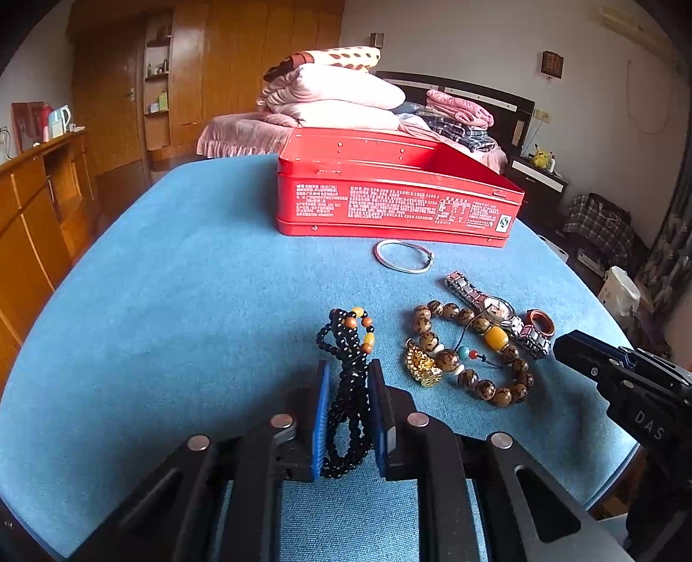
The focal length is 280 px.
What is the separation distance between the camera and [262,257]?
0.21 metres

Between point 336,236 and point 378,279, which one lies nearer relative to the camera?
point 378,279

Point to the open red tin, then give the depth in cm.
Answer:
(393,206), 23.3 cm

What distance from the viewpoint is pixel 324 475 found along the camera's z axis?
0.09 metres

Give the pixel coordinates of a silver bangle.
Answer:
(404, 257)

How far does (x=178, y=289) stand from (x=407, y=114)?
1.85 metres

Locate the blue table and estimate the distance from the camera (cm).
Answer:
(169,306), 16.0 cm

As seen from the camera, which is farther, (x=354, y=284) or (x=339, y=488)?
(x=354, y=284)

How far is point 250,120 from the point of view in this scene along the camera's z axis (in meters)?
1.39

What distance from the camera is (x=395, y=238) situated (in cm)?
25.4

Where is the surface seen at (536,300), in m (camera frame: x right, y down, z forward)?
(0.172, 0.015, 0.206)

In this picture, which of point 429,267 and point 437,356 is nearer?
point 437,356

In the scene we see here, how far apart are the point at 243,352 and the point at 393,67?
359.6cm

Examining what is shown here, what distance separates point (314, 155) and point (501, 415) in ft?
1.37

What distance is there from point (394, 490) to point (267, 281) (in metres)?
0.15

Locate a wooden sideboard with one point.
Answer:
(25, 206)

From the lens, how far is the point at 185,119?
7.925 ft

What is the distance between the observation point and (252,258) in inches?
8.22

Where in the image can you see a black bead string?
(348, 395)

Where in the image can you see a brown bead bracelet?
[469, 351]

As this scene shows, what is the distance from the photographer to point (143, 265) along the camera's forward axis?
191 mm

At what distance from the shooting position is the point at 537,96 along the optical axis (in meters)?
1.58

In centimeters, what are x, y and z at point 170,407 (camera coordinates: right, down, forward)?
(-8.9, 6.2, 10.7)
